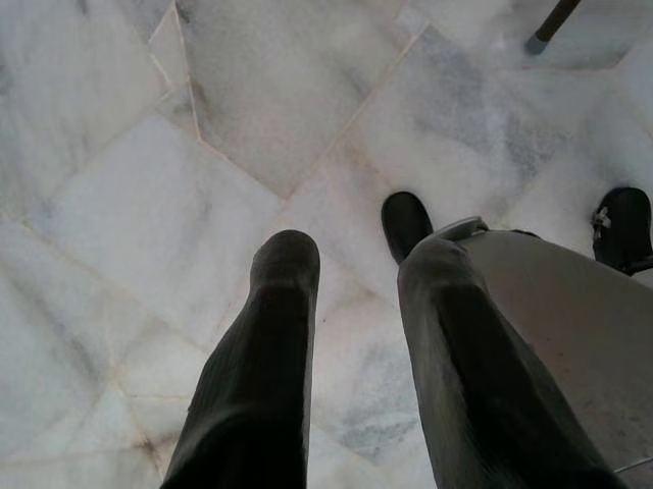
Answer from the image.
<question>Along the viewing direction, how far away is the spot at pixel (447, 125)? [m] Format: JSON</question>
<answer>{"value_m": 0.611}</answer>
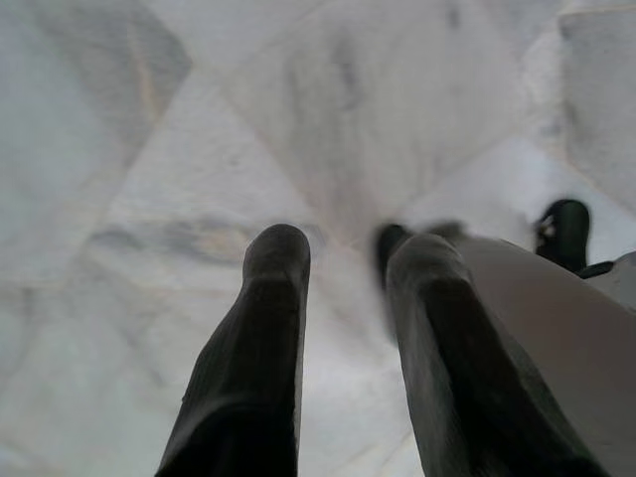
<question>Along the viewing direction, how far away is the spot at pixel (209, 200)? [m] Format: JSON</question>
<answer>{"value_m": 0.628}</answer>
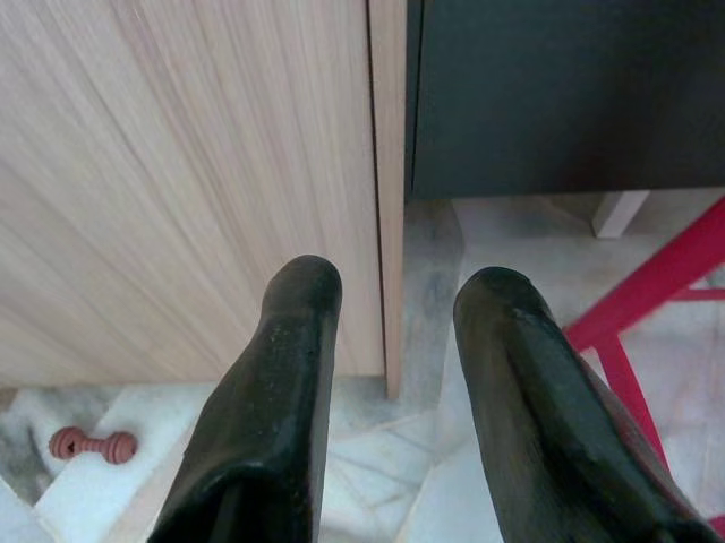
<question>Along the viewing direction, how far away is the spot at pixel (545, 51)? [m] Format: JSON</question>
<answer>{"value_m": 0.378}</answer>
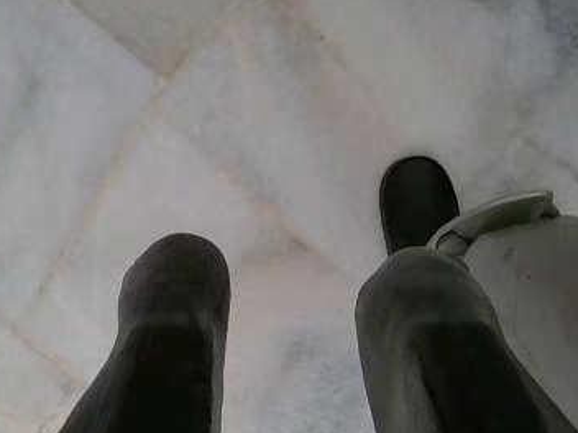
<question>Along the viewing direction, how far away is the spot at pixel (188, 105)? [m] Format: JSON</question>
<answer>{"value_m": 0.616}</answer>
